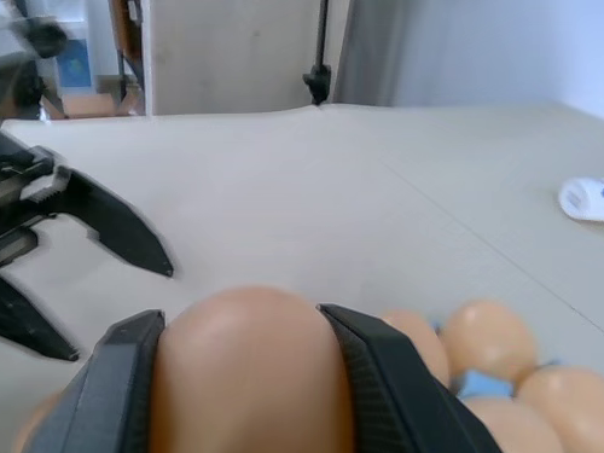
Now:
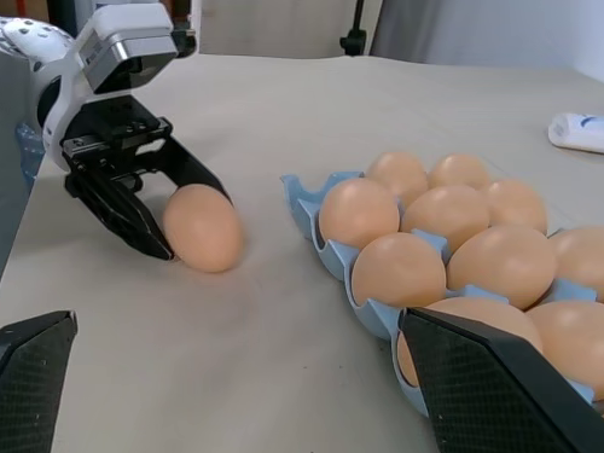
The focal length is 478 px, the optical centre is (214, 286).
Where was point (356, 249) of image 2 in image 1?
out of view
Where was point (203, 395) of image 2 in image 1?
out of view
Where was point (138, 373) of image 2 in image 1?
out of view
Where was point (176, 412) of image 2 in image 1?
out of view
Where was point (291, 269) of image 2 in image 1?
out of view
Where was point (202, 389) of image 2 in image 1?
out of view
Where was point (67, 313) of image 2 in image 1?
on the gripper
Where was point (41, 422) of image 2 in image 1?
on the gripper
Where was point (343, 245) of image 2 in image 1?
out of view
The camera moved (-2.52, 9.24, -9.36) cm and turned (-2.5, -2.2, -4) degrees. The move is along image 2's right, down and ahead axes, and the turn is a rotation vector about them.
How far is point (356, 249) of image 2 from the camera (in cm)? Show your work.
In image 1: out of view, so can't triangulate
Depth by eye: about 24.8 cm
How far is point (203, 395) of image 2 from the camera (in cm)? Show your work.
In image 1: out of view, so can't triangulate
Depth by eye: about 21.1 cm
